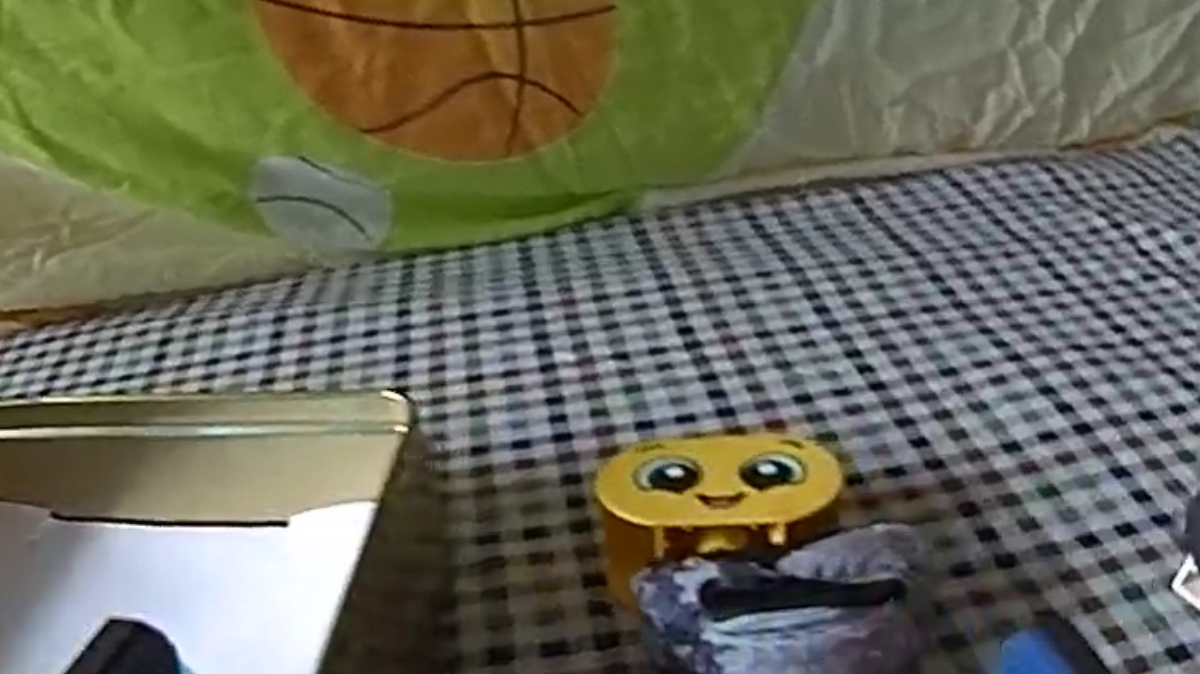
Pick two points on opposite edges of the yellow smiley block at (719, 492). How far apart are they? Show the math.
True size ≈ 6.2 cm
Opposite edges: (602, 536), (830, 451)
Size in the image = √((830 - 602)² + (536 - 451)²) = 243 px
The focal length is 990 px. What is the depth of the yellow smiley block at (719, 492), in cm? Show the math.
Depth = focal length · true size / size in the image = 990 · 6.2 / 243 = 25.3 cm
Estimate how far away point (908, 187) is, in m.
0.49
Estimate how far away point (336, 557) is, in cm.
26.9
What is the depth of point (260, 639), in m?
0.24
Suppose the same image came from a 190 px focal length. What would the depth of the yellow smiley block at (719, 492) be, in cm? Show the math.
Depth = focal length · true size / size in the image = 190 · 6.2 / 243 = 4.8 cm
